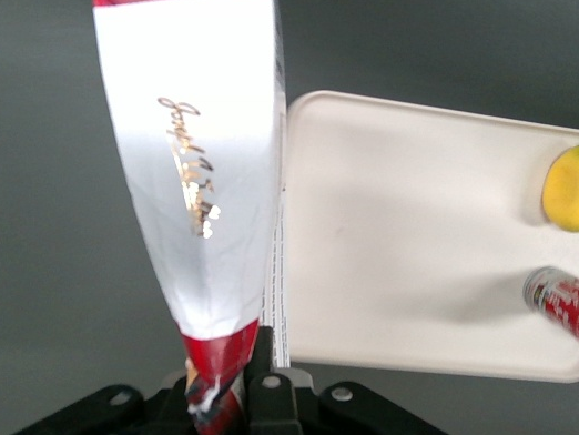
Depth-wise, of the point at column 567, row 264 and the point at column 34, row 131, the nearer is the point at column 34, row 131.
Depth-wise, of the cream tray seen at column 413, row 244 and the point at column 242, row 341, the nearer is the point at column 242, row 341.
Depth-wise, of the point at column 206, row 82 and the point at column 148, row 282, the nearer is the point at column 206, row 82.
